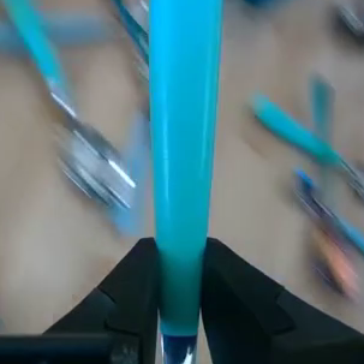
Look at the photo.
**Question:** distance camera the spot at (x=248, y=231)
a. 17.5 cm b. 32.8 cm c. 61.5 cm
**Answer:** b. 32.8 cm

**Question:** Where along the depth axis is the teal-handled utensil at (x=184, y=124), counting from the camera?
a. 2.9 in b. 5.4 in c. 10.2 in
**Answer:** a. 2.9 in

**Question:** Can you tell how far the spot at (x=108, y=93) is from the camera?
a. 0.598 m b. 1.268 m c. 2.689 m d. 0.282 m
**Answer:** d. 0.282 m

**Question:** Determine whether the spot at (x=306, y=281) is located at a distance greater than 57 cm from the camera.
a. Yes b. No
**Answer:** b. No

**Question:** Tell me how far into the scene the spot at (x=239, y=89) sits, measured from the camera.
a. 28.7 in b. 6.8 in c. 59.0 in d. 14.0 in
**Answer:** d. 14.0 in

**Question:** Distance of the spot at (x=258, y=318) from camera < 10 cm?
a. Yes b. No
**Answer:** a. Yes

